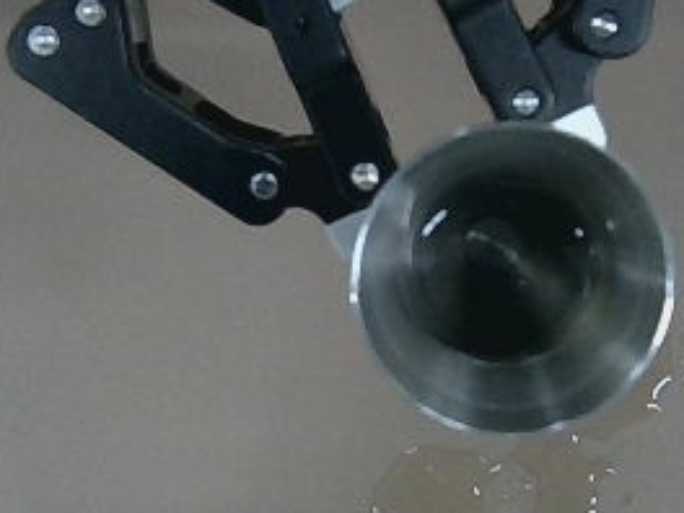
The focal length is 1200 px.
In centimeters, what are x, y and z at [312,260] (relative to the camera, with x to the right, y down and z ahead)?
(-1.0, 0.1, 39.6)

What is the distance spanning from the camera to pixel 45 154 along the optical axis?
0.406 m

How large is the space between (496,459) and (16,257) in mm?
174

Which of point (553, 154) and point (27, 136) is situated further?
point (27, 136)

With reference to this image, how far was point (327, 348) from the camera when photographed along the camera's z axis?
39.5 cm

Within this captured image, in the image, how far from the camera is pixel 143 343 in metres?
0.401

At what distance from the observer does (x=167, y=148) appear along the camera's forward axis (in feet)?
0.720

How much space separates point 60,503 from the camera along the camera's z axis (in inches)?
15.87

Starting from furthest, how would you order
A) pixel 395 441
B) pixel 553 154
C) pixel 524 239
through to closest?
1. pixel 395 441
2. pixel 524 239
3. pixel 553 154

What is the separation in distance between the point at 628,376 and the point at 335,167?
0.070 meters

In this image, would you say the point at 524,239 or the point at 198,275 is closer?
the point at 524,239

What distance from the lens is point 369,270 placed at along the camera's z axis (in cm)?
17.9

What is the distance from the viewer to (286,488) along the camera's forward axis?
396 mm

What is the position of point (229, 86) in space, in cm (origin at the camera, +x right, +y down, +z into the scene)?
(-3.7, -5.6, 40.0)

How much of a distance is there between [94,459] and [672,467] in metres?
0.191

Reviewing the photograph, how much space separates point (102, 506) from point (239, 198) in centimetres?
21.2

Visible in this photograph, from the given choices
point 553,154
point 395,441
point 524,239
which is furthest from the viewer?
point 395,441

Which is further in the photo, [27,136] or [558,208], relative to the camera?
[27,136]

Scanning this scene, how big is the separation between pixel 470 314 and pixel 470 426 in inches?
1.08

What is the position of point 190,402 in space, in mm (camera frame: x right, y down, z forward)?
(-51, 49, 400)

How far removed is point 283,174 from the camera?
0.726 feet

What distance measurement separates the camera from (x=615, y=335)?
183mm

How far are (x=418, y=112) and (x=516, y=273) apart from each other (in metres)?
0.199
